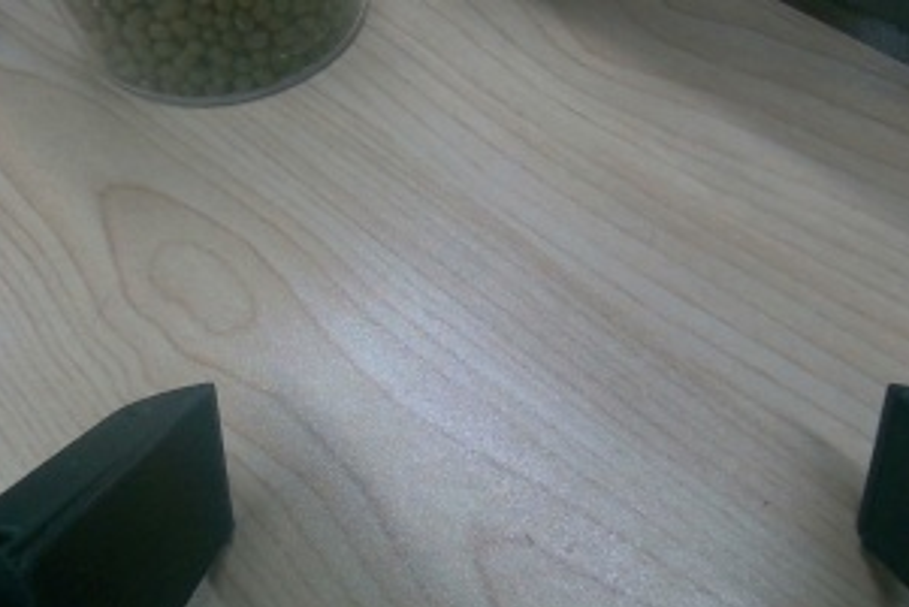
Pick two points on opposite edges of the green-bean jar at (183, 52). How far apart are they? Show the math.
Real size ≈ 3.9 cm
Opposite edges: (101, 52), (336, 52)
Apparent size = 336 − 101 = 235 px
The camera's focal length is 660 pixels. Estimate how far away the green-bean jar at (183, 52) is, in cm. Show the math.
Distance from the camera = focal length × real size / apparent size = 660 × 3.9 / 235 = 11.0 cm
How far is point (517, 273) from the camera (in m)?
0.099
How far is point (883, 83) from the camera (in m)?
0.119
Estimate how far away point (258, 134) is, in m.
0.113
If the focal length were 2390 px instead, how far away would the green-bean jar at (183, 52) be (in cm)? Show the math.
Distance from the camera = focal length × real size / apparent size = 2390 × 3.9 / 235 = 39.7 cm
